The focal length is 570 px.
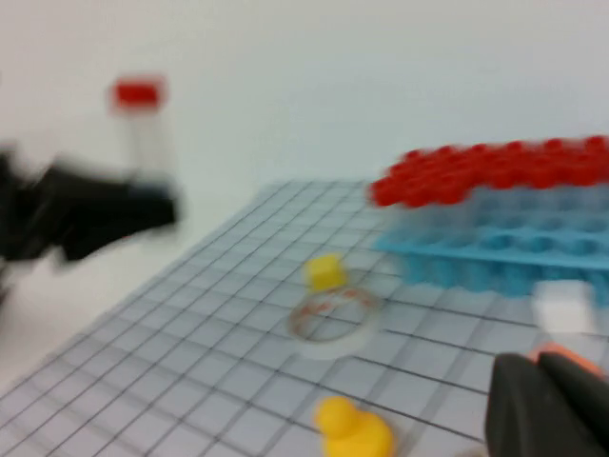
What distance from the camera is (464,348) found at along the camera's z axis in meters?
0.443

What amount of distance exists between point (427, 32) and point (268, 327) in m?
0.361

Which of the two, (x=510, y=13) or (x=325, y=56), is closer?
(x=510, y=13)

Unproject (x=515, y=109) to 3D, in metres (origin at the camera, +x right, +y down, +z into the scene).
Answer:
(0.234, -0.137, 0.623)

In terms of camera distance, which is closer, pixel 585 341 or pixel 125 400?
pixel 585 341

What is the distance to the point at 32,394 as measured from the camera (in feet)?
1.954

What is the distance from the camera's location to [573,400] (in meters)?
0.093

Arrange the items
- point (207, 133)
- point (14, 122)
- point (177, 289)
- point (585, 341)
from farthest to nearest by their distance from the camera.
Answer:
point (14, 122)
point (207, 133)
point (177, 289)
point (585, 341)

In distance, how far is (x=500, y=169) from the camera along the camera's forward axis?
460 mm

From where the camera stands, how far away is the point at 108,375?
0.581 meters

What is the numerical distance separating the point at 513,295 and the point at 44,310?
0.618 m

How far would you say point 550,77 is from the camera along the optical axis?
58.3cm

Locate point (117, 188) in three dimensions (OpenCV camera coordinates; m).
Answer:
(-0.099, -0.026, 0.317)

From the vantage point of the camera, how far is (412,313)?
1.642 feet

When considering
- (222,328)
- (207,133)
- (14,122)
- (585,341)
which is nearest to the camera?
(585,341)

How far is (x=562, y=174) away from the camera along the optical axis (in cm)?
42.5

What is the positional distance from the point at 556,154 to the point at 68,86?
91.2cm

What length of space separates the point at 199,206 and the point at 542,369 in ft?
2.905

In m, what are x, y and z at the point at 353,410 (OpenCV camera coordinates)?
(0.037, 0.118, 0.388)

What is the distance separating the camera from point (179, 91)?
0.920 metres

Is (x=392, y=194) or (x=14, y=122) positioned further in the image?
(x=14, y=122)

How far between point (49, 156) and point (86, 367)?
30.31 inches

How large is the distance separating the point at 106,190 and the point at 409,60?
0.452 m
